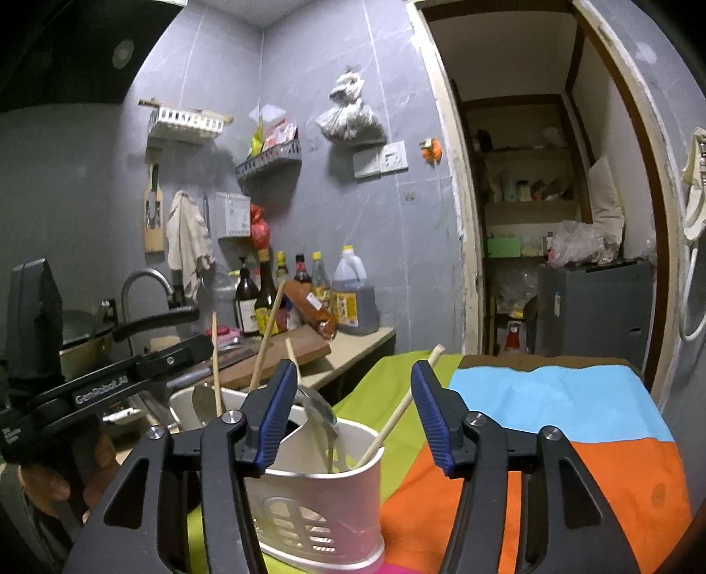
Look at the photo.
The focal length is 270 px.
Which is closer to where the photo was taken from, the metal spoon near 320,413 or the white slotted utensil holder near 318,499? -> The white slotted utensil holder, I think.
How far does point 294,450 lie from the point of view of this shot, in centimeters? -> About 16.6 centimeters.
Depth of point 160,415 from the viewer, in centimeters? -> Estimated at 33.9 centimeters.
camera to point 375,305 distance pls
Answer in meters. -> Roughly 0.770 meters from the viewpoint.
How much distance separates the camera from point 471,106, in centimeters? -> About 154.4 centimeters from the camera.
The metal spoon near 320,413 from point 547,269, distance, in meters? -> 1.305 meters or so.
